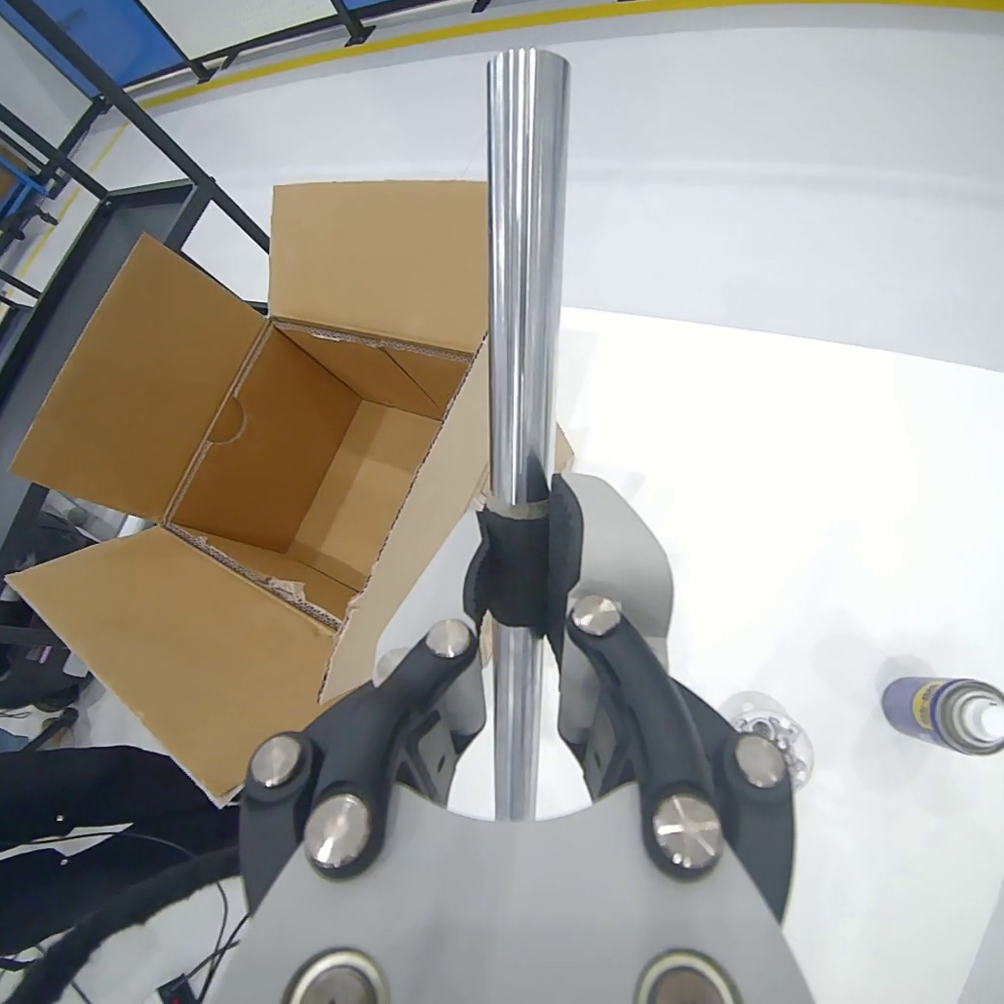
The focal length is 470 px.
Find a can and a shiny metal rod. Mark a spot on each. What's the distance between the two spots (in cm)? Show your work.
Can: at (949, 715), depth: about 25.3 cm
Shiny metal rod: at (522, 267), depth: about 9.7 cm
Difference across the image: about 30.5 cm
Depth difference = 25.3 - 9.7 = 15.6 cm
Straight-line distance = sqrt(difference across the image^2 + depth difference^2) = sqrt(30.5^2 + 15.6^2) = 34.3 cm
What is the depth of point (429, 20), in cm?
208.0
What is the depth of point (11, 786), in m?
0.709
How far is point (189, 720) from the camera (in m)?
0.274
